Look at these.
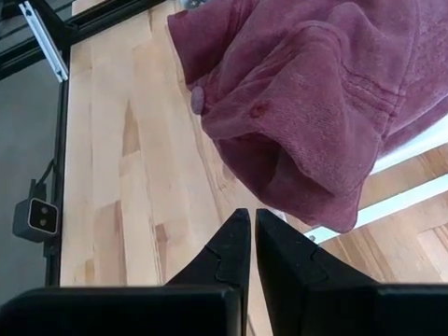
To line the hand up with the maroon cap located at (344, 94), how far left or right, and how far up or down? 1.7 inches right and 1.6 inches up to line up with the maroon cap located at (344, 94).
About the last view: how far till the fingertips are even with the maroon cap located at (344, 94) The maroon cap located at (344, 94): 1.8 inches.
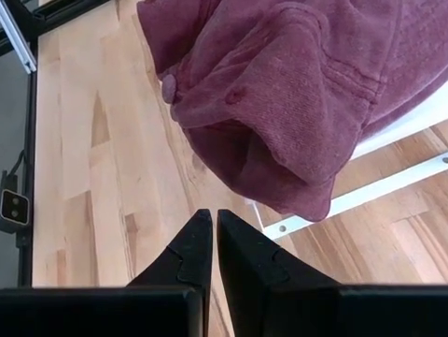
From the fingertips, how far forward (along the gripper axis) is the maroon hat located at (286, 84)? 1.0 inches from the fingertips.
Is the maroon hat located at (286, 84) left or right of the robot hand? I'd say right.
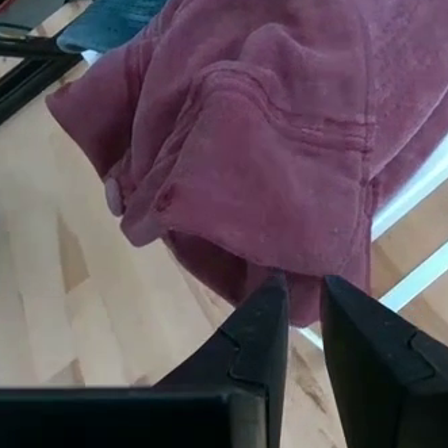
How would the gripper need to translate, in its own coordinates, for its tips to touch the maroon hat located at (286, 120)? Roughly 0.1 inches left, 1.3 inches up and 2.2 inches forward.
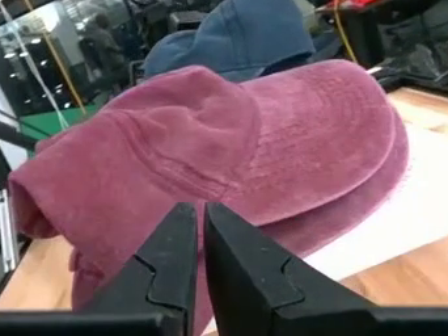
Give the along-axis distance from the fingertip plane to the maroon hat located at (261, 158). Estimated 3.7 inches.
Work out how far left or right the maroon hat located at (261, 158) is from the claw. For the maroon hat located at (261, 158): 1.5 inches right.
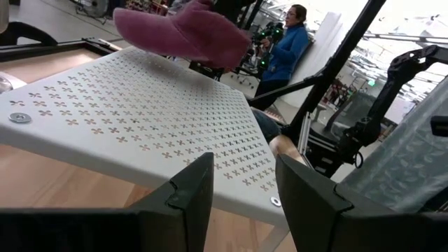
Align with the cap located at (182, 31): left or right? Confirmed: left.
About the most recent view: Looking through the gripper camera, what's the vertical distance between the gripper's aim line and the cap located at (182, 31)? Shift 2.9 inches up to line up.
